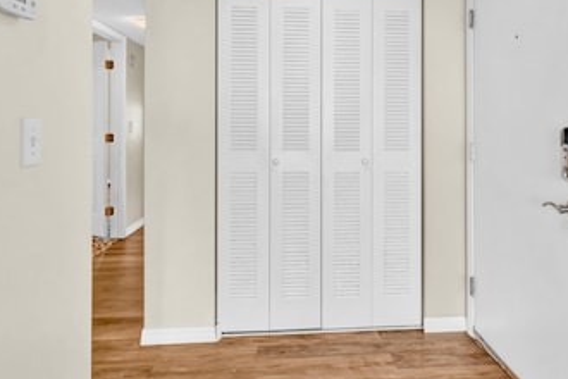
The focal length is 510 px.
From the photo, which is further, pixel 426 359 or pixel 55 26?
pixel 426 359

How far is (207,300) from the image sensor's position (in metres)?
3.11

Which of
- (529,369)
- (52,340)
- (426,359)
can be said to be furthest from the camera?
(426,359)

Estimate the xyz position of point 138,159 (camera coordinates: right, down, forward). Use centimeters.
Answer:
(-161, -36, 588)

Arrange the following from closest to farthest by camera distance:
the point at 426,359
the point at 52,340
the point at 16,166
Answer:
1. the point at 16,166
2. the point at 52,340
3. the point at 426,359

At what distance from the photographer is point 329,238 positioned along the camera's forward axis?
10.2 feet

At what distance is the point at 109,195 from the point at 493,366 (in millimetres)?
4045

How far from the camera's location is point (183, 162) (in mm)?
3019

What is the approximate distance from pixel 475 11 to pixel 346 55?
0.79 metres

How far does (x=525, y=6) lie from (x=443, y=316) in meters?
1.87

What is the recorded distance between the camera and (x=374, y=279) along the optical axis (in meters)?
3.16

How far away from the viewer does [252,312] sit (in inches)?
124

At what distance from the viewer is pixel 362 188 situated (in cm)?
309

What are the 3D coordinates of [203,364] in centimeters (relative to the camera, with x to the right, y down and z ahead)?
(-41, 89, 284)

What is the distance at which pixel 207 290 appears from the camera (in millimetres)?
3103

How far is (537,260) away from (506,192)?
0.41 meters

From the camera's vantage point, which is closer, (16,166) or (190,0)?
(16,166)

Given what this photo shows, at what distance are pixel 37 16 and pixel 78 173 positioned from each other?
0.53 metres

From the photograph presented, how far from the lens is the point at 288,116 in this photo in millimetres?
3011

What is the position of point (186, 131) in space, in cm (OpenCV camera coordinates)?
(-55, -34, 300)

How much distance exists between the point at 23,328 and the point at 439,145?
2380mm

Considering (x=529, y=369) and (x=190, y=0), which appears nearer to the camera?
(x=529, y=369)

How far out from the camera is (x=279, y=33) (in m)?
2.94
